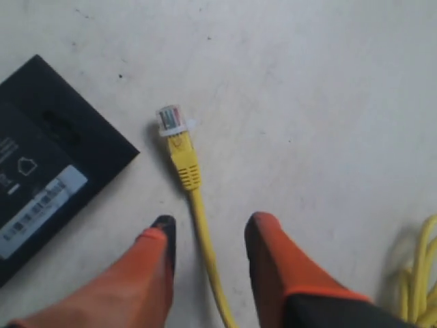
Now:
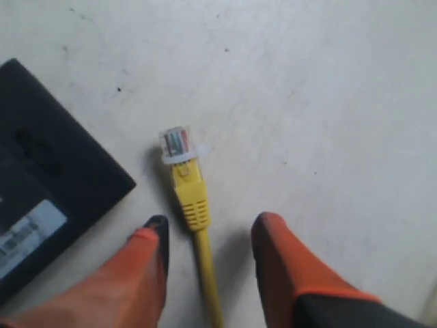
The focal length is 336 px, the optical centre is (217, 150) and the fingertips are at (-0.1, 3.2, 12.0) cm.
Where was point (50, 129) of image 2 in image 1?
[69, 110]
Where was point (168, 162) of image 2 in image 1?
[164, 135]
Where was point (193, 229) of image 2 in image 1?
[188, 189]
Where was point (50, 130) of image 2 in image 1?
[69, 110]
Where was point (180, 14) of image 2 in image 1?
[168, 10]
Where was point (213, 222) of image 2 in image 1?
[204, 183]
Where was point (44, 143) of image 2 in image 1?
[66, 121]
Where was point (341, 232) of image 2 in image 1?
[312, 191]
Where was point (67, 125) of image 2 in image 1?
[82, 106]
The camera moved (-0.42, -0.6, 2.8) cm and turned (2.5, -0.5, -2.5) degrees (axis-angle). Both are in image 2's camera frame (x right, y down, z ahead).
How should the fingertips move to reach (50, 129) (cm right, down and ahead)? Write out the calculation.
In image 1: (69, 110)
Lens distortion: small
Corrected for the turn = (69, 110) rotated by (-2.5, 0.5, 2.5) degrees = (75, 119)
Shift in x = 75 − 50 = 25 px
Pixels from centre = 75 − 217 = -142 px
Depth = (focal length × move right − pixels from centre × move ahead) / shift = (336 × (-0.42) − (-142) × 2.8) / 25 = (-141.12 − (-397.6)) / 25 = 256.48 / 25 = 10.3 cm
Right of the camera = (x − centre x) × depth / focal length = (50 − 217) × 10.3 / 336 = -5.1 cm
Down from the camera = (y − centre y) × depth / focal length = (129 − 150) × 10.3 / 336 = -0.6 cm
Offset = (right, down, depth) − fingertips = (-5.1, -0.6, 10.3) − (-0.1, 3.2, 12.0) = (-5.0, -3.8, -1.7) cm
If I closed now, would that point be between the fingertips? no
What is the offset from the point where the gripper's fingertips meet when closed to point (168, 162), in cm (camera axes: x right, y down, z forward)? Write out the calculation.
In image 1: (164, 135)
Lens distortion: small
Corrected for the turn = (164, 135) rotated by (-2.5, 0.5, 2.5) degrees = (167, 147)
Shift in y = 147 − 162 = -15 px
Pixels from centre = 147 − 150 = -3 px
Depth = (focal length × move down − pixels from centre × move ahead) / shift = (336 × (-0.6) − (-3) × 2.8) / (-15) = (-201.6 − (-8.4)) / (-15) = -193.2 / (-15) = 12.9 cm
Right of the camera = (x − centre x) × depth / focal length = (168 − 217) × 12.9 / 336 = -1.9 cm
Down from the camera = (y − centre y) × depth / focal length = (162 − 150) × 12.9 / 336 = 0.5 cm
Offset = (right, down, depth) − fingertips = (-1.9, 0.5, 12.9) − (-0.1, 3.2, 12.0) = (-1.8, -2.7, 0.9) cm
If I closed now, would that point be between the fingertips? no
